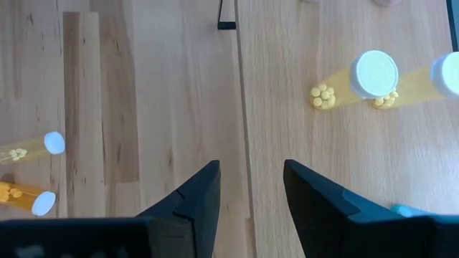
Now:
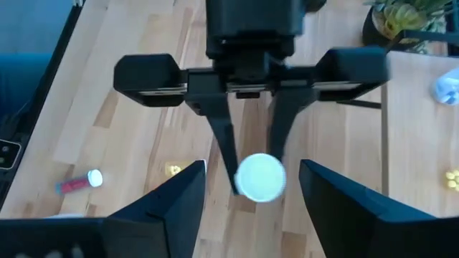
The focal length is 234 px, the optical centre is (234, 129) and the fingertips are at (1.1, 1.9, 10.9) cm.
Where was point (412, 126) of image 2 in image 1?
[270, 36]
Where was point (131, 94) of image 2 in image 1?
out of view
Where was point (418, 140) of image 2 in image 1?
[279, 53]
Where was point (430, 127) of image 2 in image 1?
[292, 33]
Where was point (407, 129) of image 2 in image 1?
[265, 40]
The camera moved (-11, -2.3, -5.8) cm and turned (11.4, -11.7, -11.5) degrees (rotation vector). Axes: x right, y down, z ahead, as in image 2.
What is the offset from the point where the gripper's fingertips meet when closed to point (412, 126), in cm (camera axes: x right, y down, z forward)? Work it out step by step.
In image 1: (270, 36)
Lens distortion: small
Corrected for the turn = (270, 36) rotated by (-11.4, 11.7, 11.5) degrees = (331, 96)
Disparity in x = 331 - 412 = -81 px
Pixels from centre = 331 - 234 = 97 px
Depth = (focal length × move right - pixels from centre × move ahead) / disparity = (234 × (-11) - 97 × (-5.8)) / (-81) = (-2574 - (-562.6)) / (-81) = -2011.4 / (-81) = 24.8 cm
Right of the camera ≈ 19.1 cm
Down from the camera ≈ -0.3 cm
From the fingertips = (right, down, depth) - fingertips = (19.1, -0.3, 24.8) - (1.1, 1.9, 10.9) = (18.0, -2.2, 13.9) cm
Between the fingers? no
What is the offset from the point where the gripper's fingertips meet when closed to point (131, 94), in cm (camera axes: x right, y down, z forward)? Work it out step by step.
In image 1: out of view, so can't triangulate
Depth ≈ 15.6 cm
Right of the camera = (x - centre x) × depth / focal length = (131 - 234) × 15.6 / 234 = -6.9 cm
Down from the camera = (y - centre y) × depth / focal length = (94 - 129) × 15.6 / 234 = -2.3 cm
From the fingertips = (right, down, depth) - fingertips = (-6.9, -2.3, 15.6) - (1.1, 1.9, 10.9) = (-8.0, -4.2, 4.7) cm
Between the fingers? no
